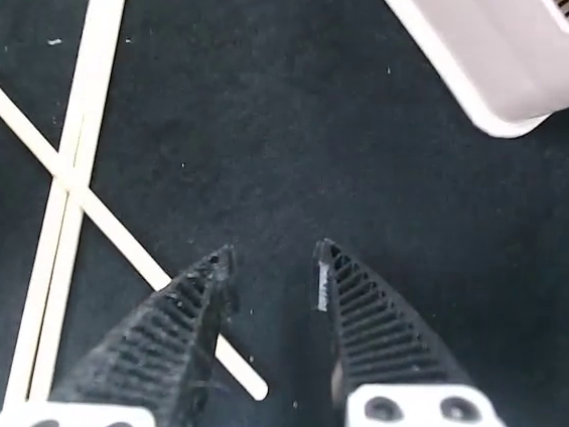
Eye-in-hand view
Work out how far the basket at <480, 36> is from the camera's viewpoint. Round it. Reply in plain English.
The distance from the camera to the basket at <480, 36> comes out to 15 centimetres.
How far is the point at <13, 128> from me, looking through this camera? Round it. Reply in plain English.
The point at <13, 128> sits 15 centimetres from the camera.
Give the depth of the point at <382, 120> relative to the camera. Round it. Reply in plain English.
Relative to the camera, the point at <382, 120> sits at a depth of 17 centimetres.
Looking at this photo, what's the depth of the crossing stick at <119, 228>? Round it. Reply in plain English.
From the viewpoint of this photo, the crossing stick at <119, 228> is 15 centimetres away.
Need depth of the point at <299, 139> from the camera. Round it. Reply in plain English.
The point at <299, 139> lies at roughly 17 centimetres from the camera.
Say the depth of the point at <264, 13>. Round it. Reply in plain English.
The distance from the camera to the point at <264, 13> is 17 centimetres.
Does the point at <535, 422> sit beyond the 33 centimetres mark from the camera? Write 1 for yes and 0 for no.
0
